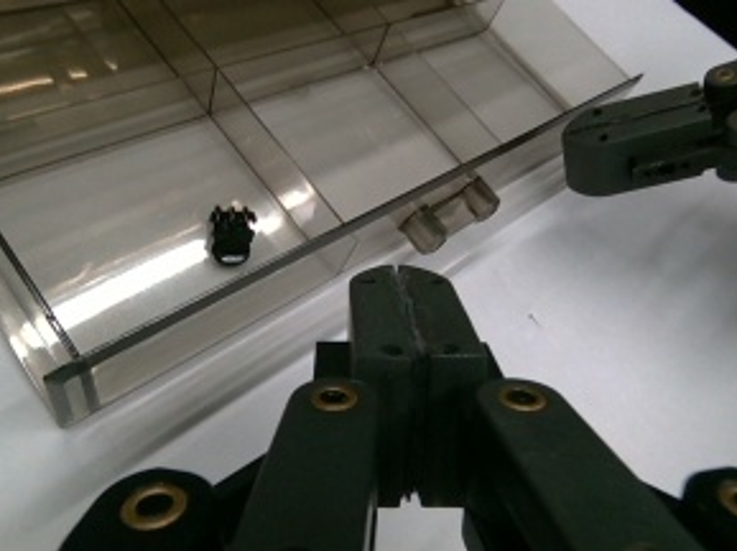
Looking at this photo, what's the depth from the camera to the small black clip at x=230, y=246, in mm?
Maybe 145 millimeters.
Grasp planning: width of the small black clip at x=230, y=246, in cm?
I'd say 1.1 centimeters.
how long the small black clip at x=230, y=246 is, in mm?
Roughly 15 millimeters at its longest.
